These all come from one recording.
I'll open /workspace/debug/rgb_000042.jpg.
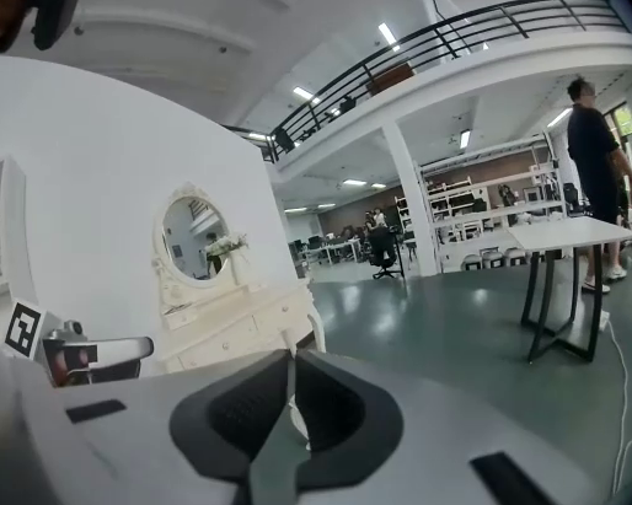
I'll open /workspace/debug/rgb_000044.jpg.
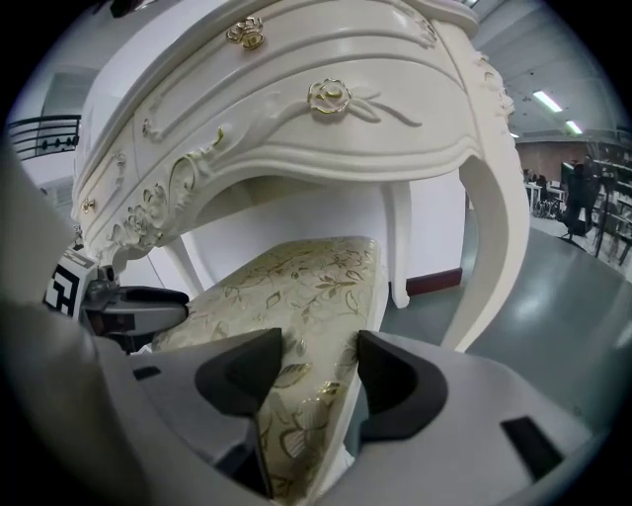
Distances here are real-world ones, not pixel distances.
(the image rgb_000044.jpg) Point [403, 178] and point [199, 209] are 0.2 m apart.
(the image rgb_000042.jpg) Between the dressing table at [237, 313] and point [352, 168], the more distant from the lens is point [352, 168].
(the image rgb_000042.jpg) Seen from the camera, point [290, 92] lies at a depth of 3.7 m.
